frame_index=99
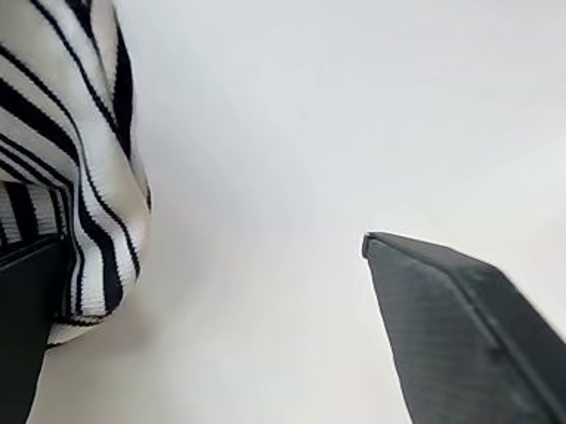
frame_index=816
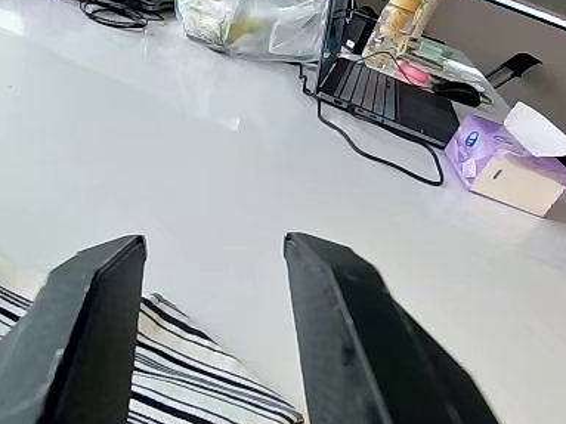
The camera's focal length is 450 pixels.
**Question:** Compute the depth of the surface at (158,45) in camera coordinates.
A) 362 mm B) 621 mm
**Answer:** B

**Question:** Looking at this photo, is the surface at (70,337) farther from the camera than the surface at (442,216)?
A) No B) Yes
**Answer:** A

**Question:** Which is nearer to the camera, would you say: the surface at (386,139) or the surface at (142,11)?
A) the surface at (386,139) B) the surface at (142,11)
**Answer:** A

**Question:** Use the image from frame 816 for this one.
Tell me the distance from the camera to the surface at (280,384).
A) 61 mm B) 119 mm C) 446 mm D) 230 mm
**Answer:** D

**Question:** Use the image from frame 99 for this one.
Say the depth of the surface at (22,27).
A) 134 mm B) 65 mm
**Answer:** B

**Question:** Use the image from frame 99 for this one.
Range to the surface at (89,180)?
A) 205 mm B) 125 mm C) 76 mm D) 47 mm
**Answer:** C

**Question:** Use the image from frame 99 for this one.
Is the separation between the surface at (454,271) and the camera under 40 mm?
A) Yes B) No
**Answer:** B

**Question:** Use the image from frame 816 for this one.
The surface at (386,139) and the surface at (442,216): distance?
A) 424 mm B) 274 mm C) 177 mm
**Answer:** C

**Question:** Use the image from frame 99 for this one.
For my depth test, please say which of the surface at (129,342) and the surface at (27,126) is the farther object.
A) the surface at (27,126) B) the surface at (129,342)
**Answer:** B

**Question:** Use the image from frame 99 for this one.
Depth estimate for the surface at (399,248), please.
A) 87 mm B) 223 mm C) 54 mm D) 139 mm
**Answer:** A

